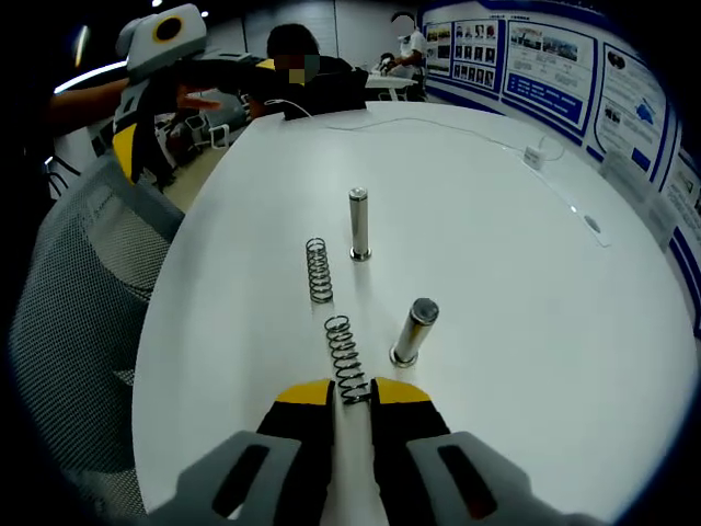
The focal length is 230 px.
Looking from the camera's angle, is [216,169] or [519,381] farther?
[216,169]

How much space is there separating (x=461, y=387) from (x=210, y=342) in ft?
0.555

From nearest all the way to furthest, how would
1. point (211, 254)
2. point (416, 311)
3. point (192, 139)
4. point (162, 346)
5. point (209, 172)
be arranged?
point (416, 311)
point (162, 346)
point (211, 254)
point (209, 172)
point (192, 139)

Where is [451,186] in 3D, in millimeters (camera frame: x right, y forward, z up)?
(116, 246, 101)

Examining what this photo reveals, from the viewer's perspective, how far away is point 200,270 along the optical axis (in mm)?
180

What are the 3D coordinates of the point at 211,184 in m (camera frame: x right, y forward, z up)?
(-0.220, 0.288, 0.134)

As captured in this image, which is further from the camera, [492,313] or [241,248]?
[241,248]

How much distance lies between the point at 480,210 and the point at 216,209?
0.307m

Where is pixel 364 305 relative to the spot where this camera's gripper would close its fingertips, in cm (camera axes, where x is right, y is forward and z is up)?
(0.2, 2.8, 3.9)

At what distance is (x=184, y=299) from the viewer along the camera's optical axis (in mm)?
160

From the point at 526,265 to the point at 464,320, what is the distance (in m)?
0.093

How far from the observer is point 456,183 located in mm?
251

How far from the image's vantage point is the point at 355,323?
145 millimetres

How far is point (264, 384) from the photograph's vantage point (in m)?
0.121

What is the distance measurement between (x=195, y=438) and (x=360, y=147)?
15.72 inches

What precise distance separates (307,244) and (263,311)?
64mm

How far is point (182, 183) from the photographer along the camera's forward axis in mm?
2120

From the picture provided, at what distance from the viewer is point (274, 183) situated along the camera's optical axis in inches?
10.44

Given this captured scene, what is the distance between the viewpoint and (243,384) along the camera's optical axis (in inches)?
4.71

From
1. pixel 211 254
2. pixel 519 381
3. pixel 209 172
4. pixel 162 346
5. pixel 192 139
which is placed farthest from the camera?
pixel 192 139

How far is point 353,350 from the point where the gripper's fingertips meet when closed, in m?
0.017

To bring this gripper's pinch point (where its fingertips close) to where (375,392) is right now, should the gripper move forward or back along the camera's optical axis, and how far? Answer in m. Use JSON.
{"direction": "back", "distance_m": 0.029}

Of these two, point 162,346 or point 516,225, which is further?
point 516,225

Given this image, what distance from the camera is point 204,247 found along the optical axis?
19.9 cm

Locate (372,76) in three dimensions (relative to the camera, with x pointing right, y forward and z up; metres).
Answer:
(0.199, 1.842, 2.129)

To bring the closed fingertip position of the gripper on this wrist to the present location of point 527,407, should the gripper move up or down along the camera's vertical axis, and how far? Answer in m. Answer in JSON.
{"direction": "down", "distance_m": 0.026}

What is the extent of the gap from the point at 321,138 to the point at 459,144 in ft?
0.833
